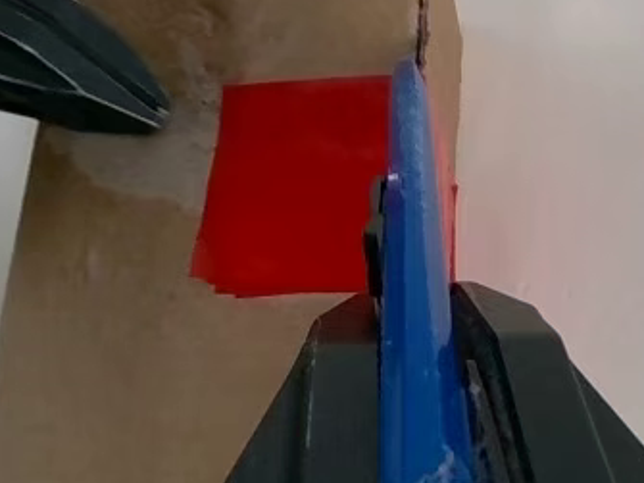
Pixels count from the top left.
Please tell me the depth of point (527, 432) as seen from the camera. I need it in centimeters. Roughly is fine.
6
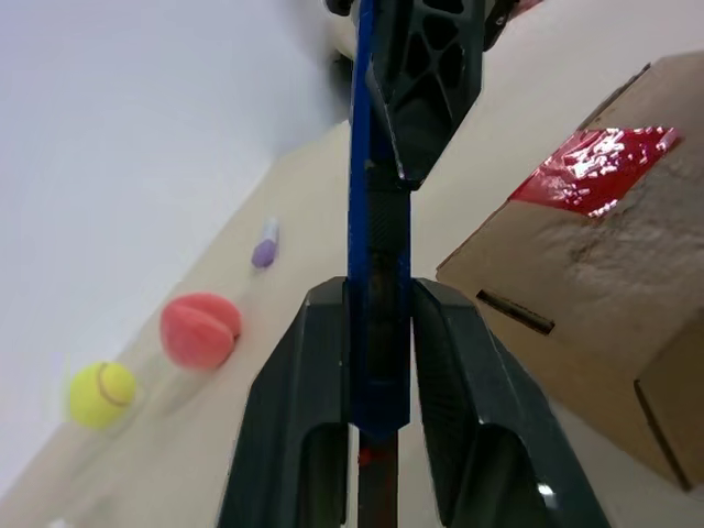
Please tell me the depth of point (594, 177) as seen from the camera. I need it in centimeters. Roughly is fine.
16
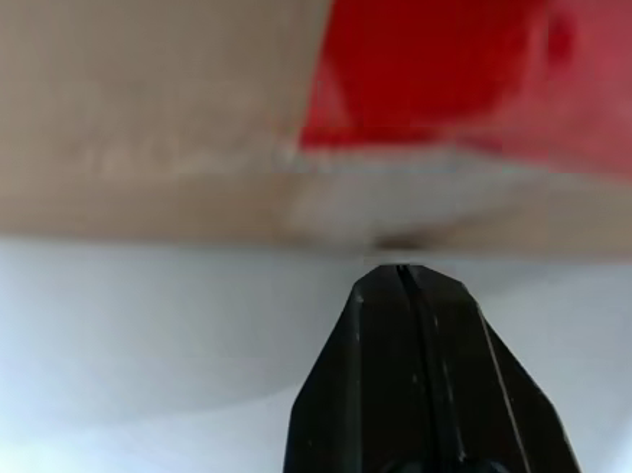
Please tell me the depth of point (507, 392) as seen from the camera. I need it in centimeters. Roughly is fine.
6
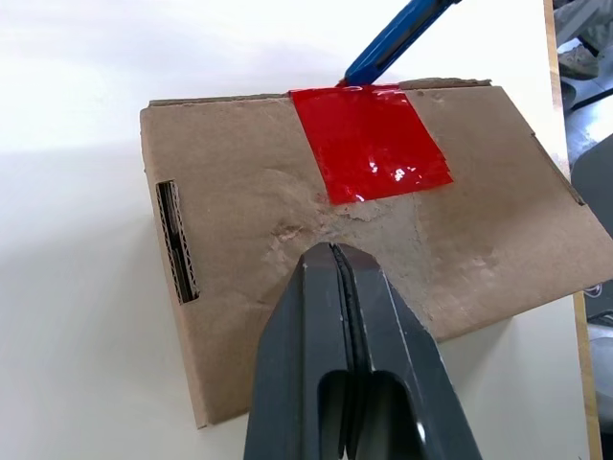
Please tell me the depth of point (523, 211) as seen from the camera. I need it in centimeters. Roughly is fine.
14
